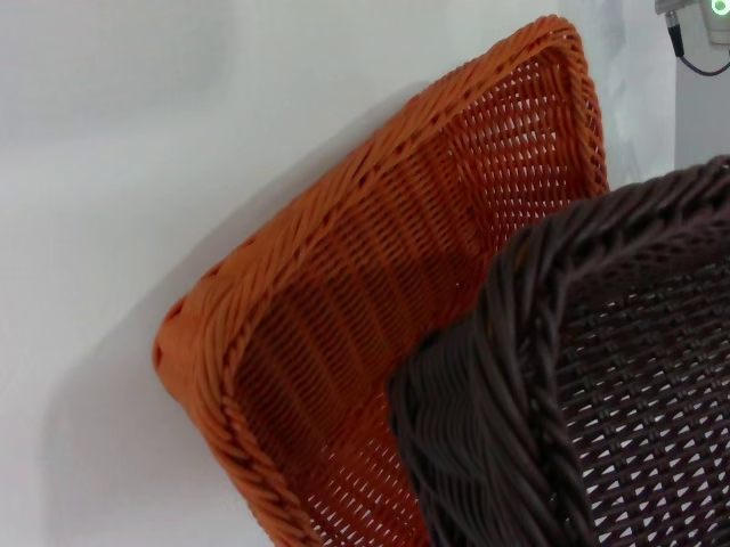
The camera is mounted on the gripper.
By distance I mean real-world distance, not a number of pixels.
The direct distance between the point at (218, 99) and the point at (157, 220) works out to 0.06 metres.
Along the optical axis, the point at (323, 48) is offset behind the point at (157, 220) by 0.05 metres.
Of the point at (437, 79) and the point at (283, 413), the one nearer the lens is the point at (283, 413).
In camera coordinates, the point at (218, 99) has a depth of 0.32 metres.
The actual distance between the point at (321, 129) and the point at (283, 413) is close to 0.15 metres.
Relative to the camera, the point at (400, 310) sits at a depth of 0.42 metres.
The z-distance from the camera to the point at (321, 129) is 0.36 metres.
